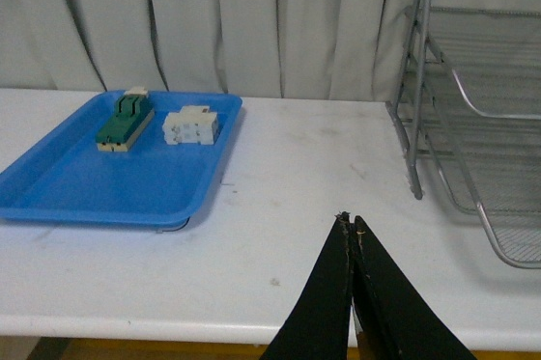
Q: Please tell me the depth of the green-and-beige block as seen from the camera. A rough figure will do.
A: 61 centimetres
Q: What's the grasp width for the green-and-beige block? A rough figure will do.
A: 6 centimetres
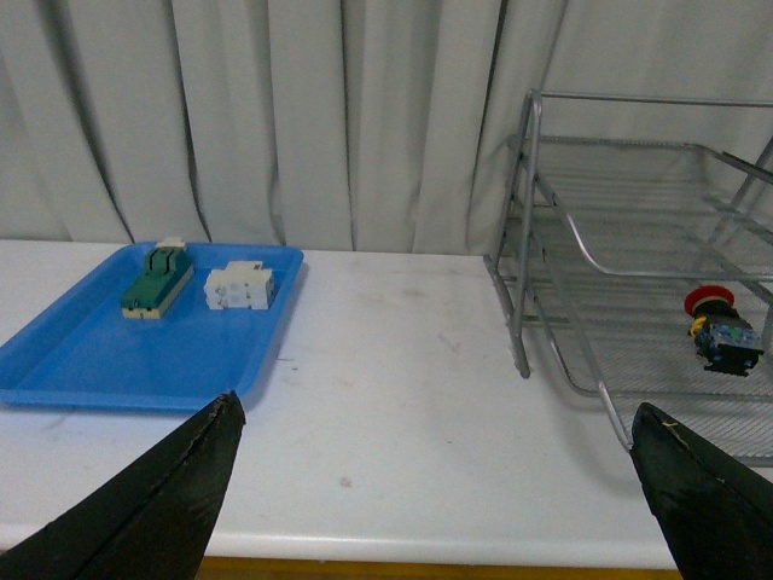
Q: Please tell me the depth of the white terminal block located at [239, 288] as seen from the camera. A rough figure will do.
A: 59 centimetres
Q: What's the grasp width for the green switch block located at [157, 280]? A rough figure will do.
A: 6 centimetres
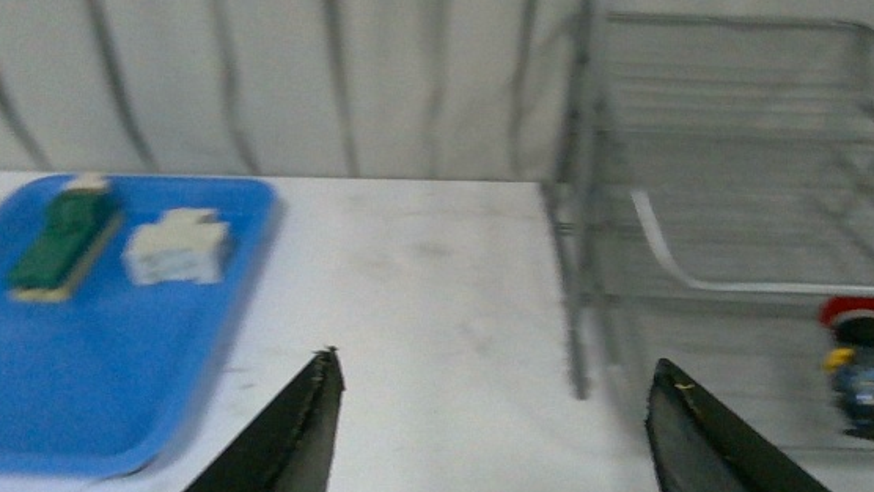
Q: Please tell me the depth of the white block located at [175, 249] as seen from the camera. A rough figure will do.
A: 54 centimetres
Q: What's the grasp width for the white block located at [175, 249]? A rough figure will do.
A: 9 centimetres
